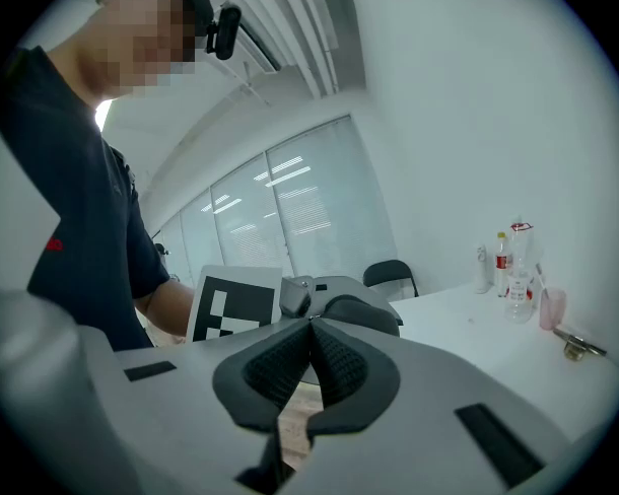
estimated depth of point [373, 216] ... 1.4 m
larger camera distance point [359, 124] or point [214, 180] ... point [214, 180]
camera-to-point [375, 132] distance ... 1.3 m
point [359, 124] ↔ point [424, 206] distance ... 1.1 m
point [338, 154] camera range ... 1.5 m
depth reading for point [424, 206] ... 1.2 m
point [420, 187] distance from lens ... 1.2 m
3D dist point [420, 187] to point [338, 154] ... 0.9 m
